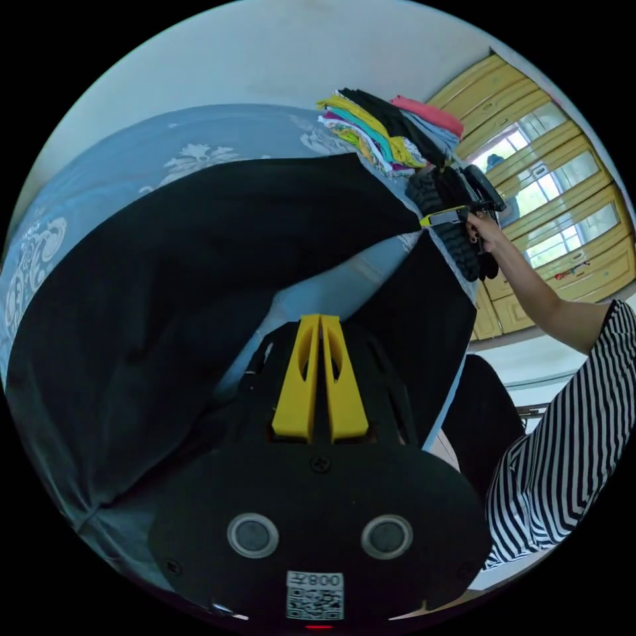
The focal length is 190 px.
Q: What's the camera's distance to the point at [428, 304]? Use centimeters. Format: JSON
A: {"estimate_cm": 34.5}
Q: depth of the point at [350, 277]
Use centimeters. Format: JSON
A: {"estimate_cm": 27.8}
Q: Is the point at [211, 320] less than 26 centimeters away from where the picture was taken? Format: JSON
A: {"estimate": true}
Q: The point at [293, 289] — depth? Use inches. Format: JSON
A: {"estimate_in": 9.1}
